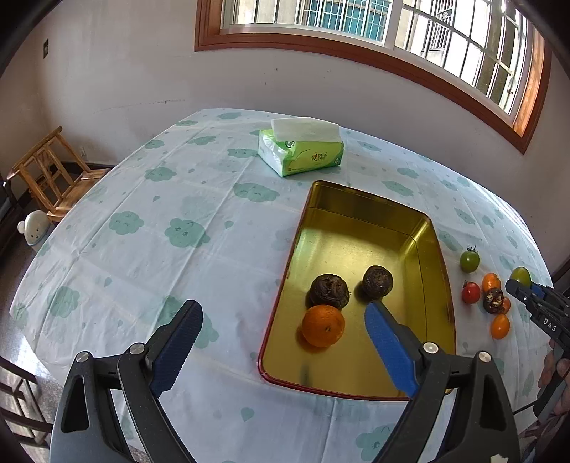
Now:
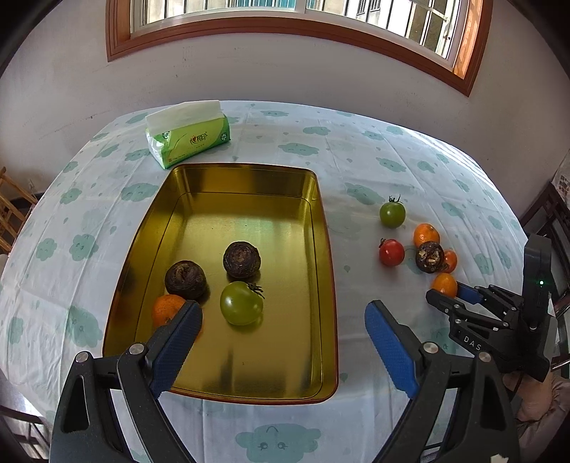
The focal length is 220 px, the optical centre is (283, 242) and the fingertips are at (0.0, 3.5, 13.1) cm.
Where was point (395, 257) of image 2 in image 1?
[474, 297]
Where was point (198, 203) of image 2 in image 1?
[322, 219]
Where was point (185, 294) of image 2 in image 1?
[337, 306]
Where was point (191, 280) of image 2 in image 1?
[342, 293]
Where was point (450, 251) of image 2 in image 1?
[506, 297]
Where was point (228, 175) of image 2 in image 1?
[356, 201]
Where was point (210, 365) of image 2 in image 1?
[350, 372]
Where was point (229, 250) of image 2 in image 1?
[371, 271]
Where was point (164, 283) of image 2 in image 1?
[309, 293]
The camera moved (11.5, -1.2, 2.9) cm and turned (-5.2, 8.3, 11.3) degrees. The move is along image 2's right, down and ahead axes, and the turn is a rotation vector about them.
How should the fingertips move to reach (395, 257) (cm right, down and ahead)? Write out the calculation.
In image 1: (474, 297)
Lens distortion: too large to triangulate
Depth ≈ 22.3 cm
Right of the camera ≈ 12.6 cm
Down from the camera ≈ 1.7 cm
From the fingertips = (right, down, depth) - fingertips = (12.6, 1.7, 22.3) - (0.0, 3.5, 13.1) = (12.6, -1.8, 9.2) cm
Is that point where the fingertips would close? no
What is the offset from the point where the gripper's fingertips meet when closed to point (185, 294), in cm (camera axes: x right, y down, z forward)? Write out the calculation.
In image 1: (337, 306)
Lens distortion: too large to triangulate
Depth ≈ 17.5 cm
Right of the camera ≈ -8.6 cm
Down from the camera ≈ 4.6 cm
From the fingertips = (right, down, depth) - fingertips = (-8.6, 4.6, 17.5) - (0.0, 3.5, 13.1) = (-8.6, 1.1, 4.4) cm
Is that point where the fingertips would close? no
